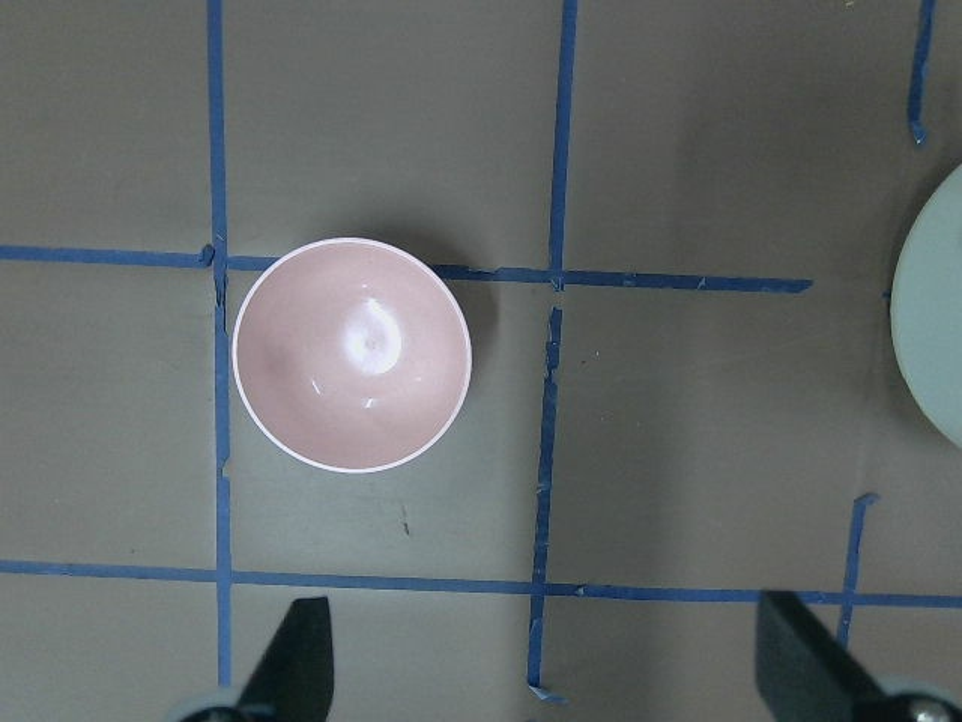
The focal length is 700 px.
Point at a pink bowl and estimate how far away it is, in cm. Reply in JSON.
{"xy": [352, 342], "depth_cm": 49.6}
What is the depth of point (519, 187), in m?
0.489
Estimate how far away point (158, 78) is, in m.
0.476
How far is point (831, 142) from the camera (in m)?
0.486
